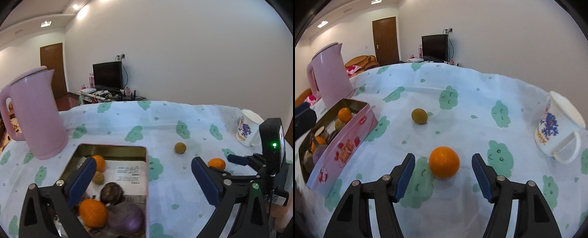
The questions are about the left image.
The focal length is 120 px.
Comparing the pink tin box at (146, 177) and the small green-brown fruit at (180, 148), the more distant object is the small green-brown fruit.
The distance from the camera to the surface at (82, 36) minus the distance to the surface at (181, 57) comes out to 80 cm.
Relative to the camera, the loose orange at (217, 163) sits at a depth of 20 cm.
The 3D distance between the small green-brown fruit at (180, 148) and the pink tin box at (146, 177) comes to 11 cm.
